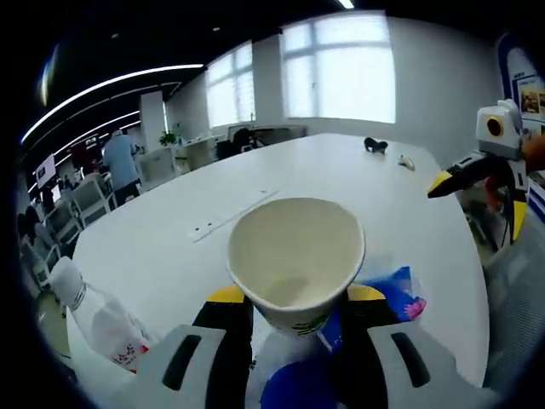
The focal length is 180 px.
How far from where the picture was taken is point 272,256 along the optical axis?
0.351 feet

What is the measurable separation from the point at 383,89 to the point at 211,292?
2551 mm

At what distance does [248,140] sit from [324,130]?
1129 mm

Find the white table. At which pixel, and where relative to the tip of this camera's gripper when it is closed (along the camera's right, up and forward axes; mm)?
[171,247], offset (-256, -32, 200)

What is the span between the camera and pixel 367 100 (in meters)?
1.886

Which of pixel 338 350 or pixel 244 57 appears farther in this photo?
pixel 244 57

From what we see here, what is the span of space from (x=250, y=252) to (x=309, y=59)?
2.981m

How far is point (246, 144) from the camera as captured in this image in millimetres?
2496

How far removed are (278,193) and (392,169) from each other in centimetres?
52.8

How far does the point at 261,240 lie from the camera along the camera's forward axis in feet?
0.335

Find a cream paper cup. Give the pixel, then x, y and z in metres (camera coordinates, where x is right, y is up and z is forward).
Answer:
(294, 256), at (0.002, -0.030, 0.113)

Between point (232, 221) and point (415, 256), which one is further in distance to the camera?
point (232, 221)

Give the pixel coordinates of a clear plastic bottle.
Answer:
(95, 313)

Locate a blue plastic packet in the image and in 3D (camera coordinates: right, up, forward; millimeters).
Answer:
[398, 293], at (132, -102, 173)

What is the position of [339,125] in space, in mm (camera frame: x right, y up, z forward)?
(680, 1167, 2249)

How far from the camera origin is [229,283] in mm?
251

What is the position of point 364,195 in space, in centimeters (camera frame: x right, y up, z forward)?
(21.1, 4.0, 48.1)

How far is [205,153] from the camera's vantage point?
284.2 cm

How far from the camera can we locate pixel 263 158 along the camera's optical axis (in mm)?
927

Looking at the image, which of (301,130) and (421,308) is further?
(301,130)

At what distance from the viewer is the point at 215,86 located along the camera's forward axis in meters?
3.231
